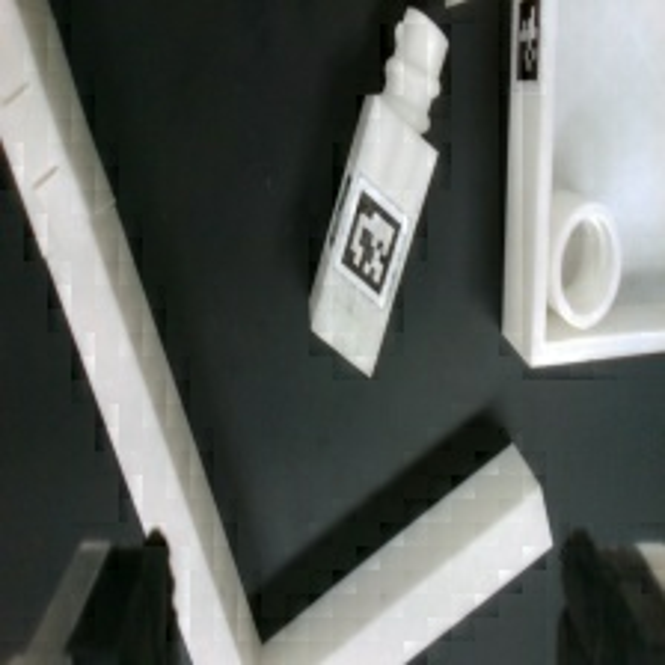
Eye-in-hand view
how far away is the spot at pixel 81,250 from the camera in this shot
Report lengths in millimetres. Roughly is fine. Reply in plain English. The camera sees the spot at pixel 81,250 at a depth of 190 mm.
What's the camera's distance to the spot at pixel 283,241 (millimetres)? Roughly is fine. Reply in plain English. In this image, the depth of the spot at pixel 283,241 is roughly 226 mm.
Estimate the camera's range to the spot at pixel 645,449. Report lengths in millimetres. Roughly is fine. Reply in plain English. The spot at pixel 645,449 is at a depth of 263 mm.
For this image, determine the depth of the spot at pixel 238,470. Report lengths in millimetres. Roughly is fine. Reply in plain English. Along the camera's viewing axis, the spot at pixel 238,470 is 241 mm out.
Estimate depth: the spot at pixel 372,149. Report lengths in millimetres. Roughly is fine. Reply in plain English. In camera coordinates, the spot at pixel 372,149 has a depth of 196 mm.
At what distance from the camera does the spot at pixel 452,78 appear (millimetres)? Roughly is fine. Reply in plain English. The camera is separated from the spot at pixel 452,78 by 223 mm.
